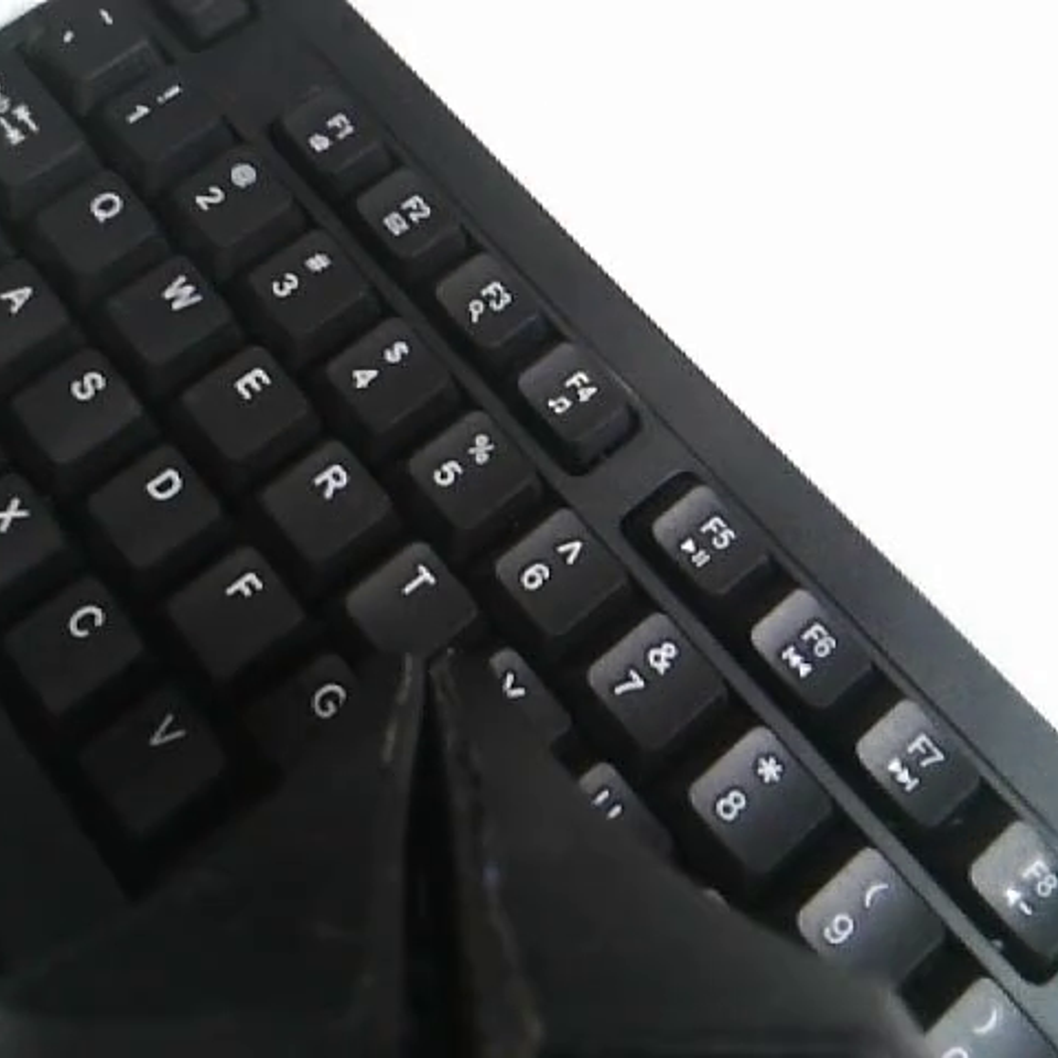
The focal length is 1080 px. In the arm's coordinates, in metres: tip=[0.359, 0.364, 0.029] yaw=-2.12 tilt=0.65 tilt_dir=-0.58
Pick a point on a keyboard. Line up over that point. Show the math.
Keyboard: at (159, 380)
Going straight down, the gripper lands at: (415, 794)
Error right in the image ~ -0.038 m
Error up in the image ~ 0.058 m
Image right, in the arm's axes = (cos(yaw), sin(yaw)) = (cos(-2.12), sin(-2.12)) = (-0.522, -0.853)
Image up, in the arm's axes = (-sin(yaw), cos(yaw)) = (0.853, -0.522)
Move = error right * image right + error up * image up = -0.038 * (-0.522, -0.853) + 0.058 * (0.853, -0.522) = (0.069, 0.002) m
Goal = tip + move = (0.359, 0.364) + (0.069, 0.002) = (0.428, 0.366) m
Length of the move = sqrt(0.069**2 + 0.002**2) = 0.069 m
Lined up to begin with (within 0.02 m)? 0.069 >= 0.02, so no
